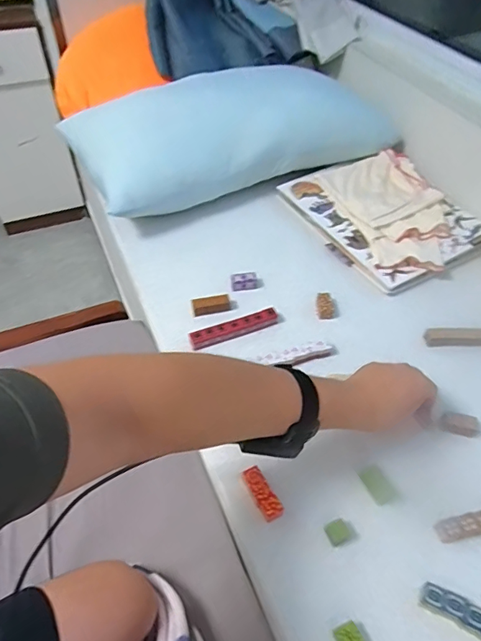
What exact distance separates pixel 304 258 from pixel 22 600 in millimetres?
669

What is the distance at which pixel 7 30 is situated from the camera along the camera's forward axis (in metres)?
1.611

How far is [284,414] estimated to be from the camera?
43.4 centimetres

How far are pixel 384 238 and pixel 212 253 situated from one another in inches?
12.62

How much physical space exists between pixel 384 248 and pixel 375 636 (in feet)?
1.965

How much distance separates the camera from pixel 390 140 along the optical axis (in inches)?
38.56

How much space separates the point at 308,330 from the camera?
0.749 meters

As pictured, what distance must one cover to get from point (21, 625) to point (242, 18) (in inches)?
52.32

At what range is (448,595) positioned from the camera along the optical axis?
0.473m

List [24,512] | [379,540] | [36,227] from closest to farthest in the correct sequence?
[24,512]
[379,540]
[36,227]

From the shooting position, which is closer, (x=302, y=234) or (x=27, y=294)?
(x=302, y=234)

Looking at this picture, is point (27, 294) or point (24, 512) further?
point (27, 294)

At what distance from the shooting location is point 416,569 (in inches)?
19.84

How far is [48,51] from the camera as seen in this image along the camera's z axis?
5.589ft

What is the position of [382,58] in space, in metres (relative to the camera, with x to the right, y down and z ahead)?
(0.336, -0.621, 1.089)

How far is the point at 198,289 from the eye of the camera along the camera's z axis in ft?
2.643

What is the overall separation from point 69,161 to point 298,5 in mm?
1295

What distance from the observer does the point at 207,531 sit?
2.419 ft

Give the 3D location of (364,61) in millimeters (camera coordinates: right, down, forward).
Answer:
(299, -624, 1112)

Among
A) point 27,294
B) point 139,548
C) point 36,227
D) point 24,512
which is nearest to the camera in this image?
point 24,512

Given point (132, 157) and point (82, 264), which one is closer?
point (132, 157)

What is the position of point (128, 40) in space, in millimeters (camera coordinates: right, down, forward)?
(-297, -742, 1221)

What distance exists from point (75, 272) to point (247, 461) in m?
1.694
